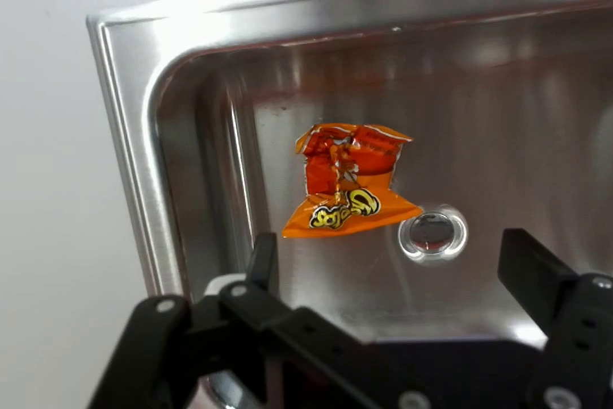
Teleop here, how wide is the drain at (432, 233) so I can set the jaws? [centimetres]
6.5 centimetres.
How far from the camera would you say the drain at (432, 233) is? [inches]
16.0 inches.
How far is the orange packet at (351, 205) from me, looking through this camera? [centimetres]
35.6 centimetres.
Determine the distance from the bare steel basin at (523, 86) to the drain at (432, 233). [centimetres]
15.3 centimetres.
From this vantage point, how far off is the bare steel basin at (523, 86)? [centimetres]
36.0 centimetres.
